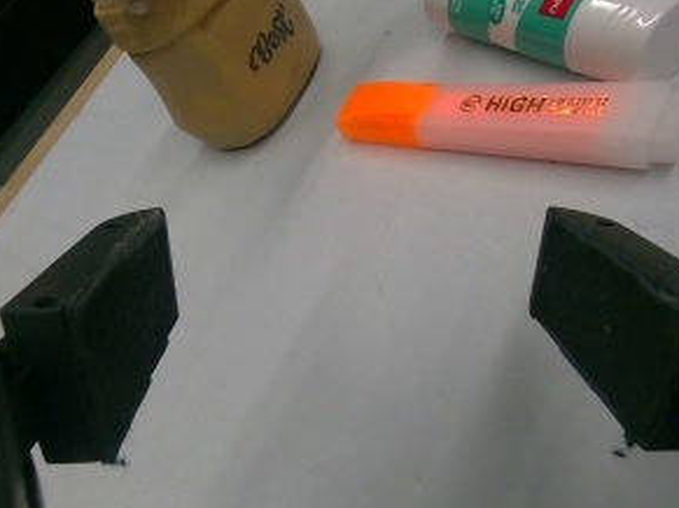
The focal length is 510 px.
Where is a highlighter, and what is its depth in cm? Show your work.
Location: (516, 122)
Edges: (517, 85), (518, 157)
Apparent span = sqrt((518 - 517)^2 + (157 - 85)^2) = 72 px
Physical span: about 2.4 cm
Distance = focal length * physical span / apparent span = 510 * 2.4 / 72 = 17.0 cm
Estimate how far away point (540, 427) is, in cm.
12.4
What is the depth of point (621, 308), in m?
0.081
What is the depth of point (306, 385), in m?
0.164
